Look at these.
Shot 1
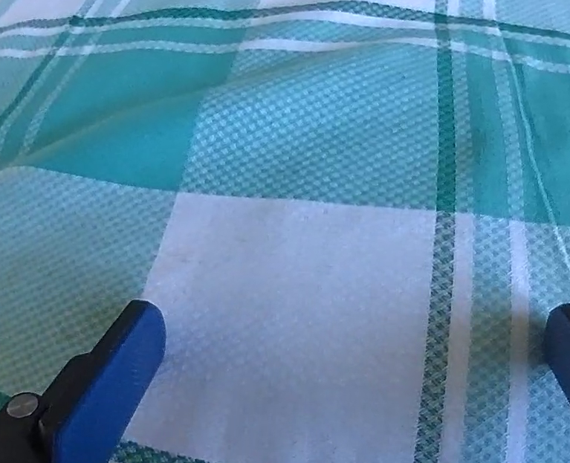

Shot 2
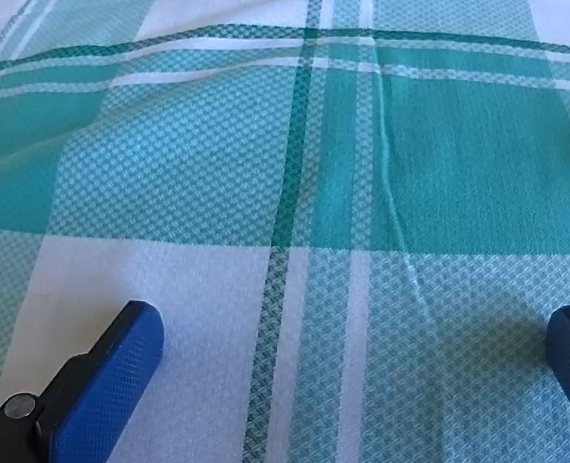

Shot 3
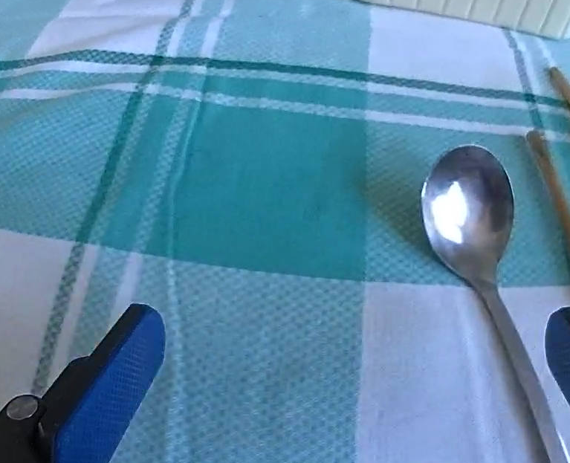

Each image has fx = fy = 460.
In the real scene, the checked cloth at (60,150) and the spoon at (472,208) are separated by 6 in, point to point.
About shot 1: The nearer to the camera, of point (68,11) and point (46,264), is point (46,264).
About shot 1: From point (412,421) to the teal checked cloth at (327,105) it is 4 in.
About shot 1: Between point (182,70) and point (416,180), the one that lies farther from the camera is point (182,70).
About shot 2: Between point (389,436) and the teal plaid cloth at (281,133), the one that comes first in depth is point (389,436).
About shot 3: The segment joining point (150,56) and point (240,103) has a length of 2 in.
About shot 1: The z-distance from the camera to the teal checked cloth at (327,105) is 6 in.
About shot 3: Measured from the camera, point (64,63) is 8 in away.
